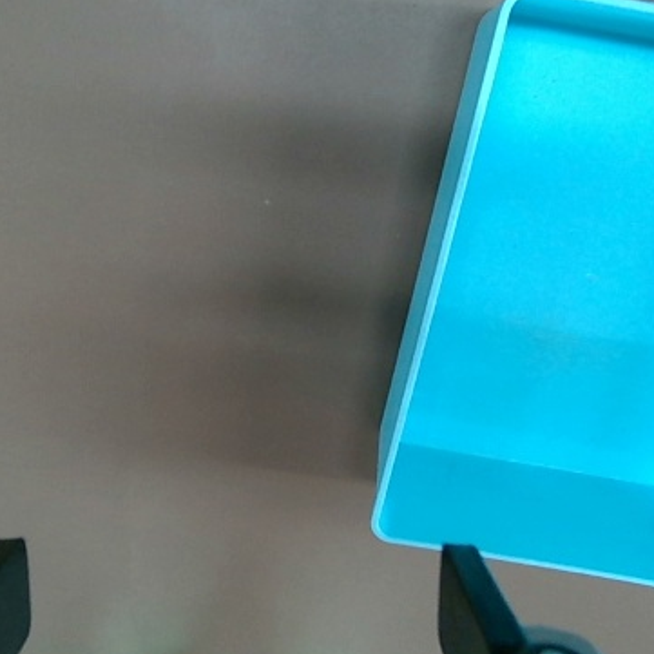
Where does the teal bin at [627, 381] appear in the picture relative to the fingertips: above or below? Above
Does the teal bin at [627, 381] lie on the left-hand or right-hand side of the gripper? right
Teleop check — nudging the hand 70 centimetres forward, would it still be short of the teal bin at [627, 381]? No
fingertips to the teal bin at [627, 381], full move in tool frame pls Right by 25.1 centimetres, down by 2.9 centimetres and forward by 31.9 centimetres
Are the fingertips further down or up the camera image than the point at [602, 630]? Up
